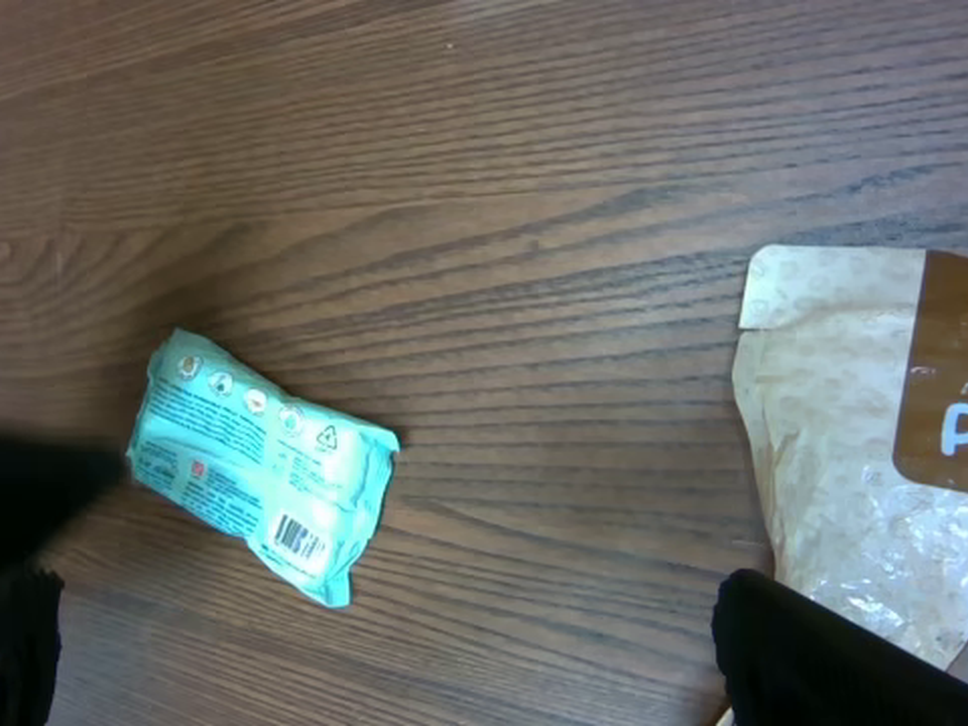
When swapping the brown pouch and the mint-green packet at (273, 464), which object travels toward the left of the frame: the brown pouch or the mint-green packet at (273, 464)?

the brown pouch

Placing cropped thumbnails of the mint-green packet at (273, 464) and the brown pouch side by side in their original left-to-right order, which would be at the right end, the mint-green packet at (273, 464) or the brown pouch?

the brown pouch

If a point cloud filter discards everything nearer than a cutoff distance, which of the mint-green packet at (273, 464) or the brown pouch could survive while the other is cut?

the mint-green packet

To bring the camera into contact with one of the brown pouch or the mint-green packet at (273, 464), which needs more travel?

the mint-green packet

